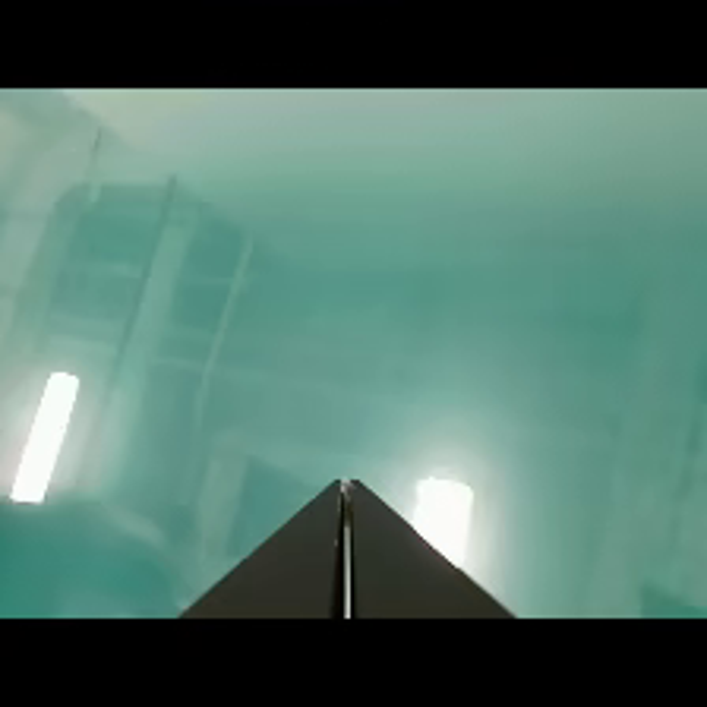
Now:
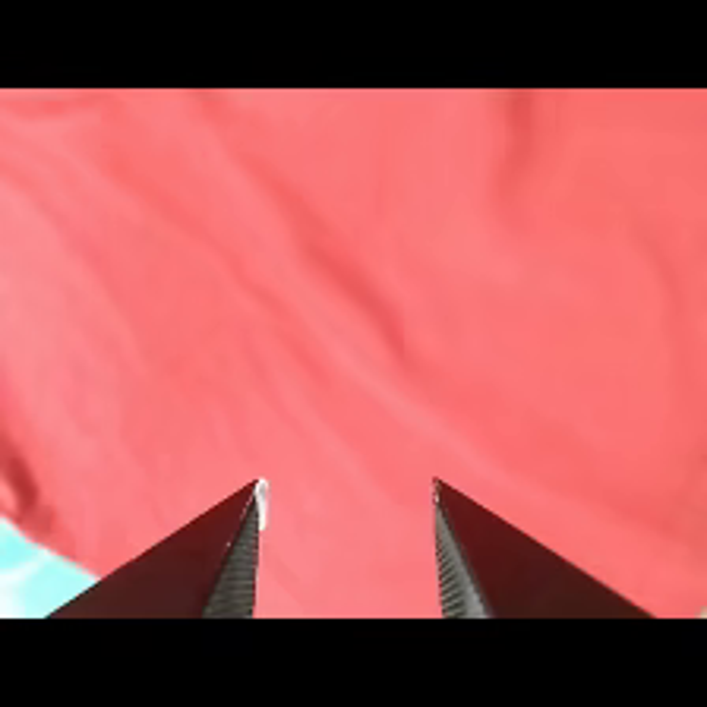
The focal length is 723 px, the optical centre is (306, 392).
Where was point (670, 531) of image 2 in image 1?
out of view
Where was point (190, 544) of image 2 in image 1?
on the gripper
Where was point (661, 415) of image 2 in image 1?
out of view
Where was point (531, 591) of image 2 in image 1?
on the gripper
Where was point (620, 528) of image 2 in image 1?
out of view
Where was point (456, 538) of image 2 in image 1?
on the gripper
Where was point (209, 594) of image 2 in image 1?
on the gripper
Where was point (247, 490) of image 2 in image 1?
on the gripper
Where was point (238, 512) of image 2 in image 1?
on the gripper
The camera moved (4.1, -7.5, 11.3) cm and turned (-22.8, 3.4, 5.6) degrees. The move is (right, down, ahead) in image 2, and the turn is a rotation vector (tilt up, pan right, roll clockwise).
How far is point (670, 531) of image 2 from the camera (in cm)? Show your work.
Match in image 1: out of view, so can't triangulate
Depth by eye ≈ 29.5 cm
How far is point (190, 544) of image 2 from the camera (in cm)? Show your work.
Match in image 1: it moves with the camera, so can't triangulate
Depth by eye ≈ 12.9 cm
